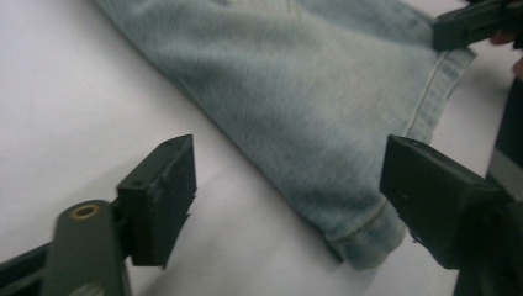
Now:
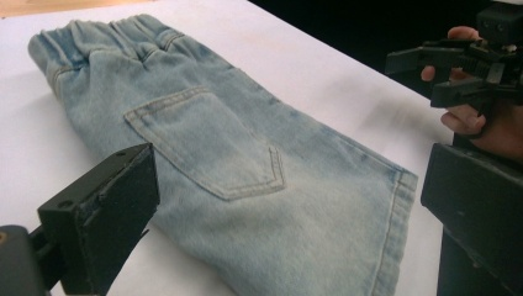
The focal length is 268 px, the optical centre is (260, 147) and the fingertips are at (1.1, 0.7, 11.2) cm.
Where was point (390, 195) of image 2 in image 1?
[431, 67]
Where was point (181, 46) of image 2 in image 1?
out of view
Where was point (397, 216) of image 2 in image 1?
[435, 88]
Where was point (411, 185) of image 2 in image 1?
[460, 62]
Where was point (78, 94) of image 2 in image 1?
out of view
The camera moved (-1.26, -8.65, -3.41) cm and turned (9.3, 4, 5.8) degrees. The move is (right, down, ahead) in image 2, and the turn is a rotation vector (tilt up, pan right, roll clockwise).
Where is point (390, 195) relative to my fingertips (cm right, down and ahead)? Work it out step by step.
Match in image 1: (431, 67)
Lens distortion: small
With the camera's turn undone = (431, 67) rotated by (-9.3, -4, -5.8) degrees = (394, 100)
Shift in y = 100 - 195 = -95 px
Pixels from centre = 100 - 147 = -47 px
Depth = (focal length * move down - pixels from centre * move ahead) / shift = (268 * (-8.65) - (-47) * (-3.41)) / (-95) = (-2318.2 - 160.27) / (-95) = -2478.47 / (-95) = 26.1 cm
Right of the camera = (x - centre x) * depth / focal length = (390 - 260) * 26.1 / 268 = 12.7 cm
Down from the camera = (y - centre y) * depth / focal length = (195 - 147) * 26.1 / 268 = 4.7 cm
From the fingertips = (right, down, depth) - fingertips = (12.7, 4.7, 26.1) - (1.1, 0.7, 11.2) = (11.6, 4.0, 14.9) cm
Between the fingers? no
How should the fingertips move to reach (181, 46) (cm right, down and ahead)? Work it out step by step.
Match in image 1: out of view, so can't triangulate
Depth ≈ 26.3 cm
Right of the camera = (x - centre x) * depth / focal length = (181 - 260) * 26.3 / 268 = -7.8 cm
Down from the camera = (y - centre y) * depth / focal length = (46 - 147) * 26.3 / 268 = -9.9 cm
From the fingertips = (right, down, depth) - fingertips = (-7.8, -9.9, 26.3) - (1.1, 0.7, 11.2) = (-8.9, -10.6, 15.1) cm
Between the fingers? no
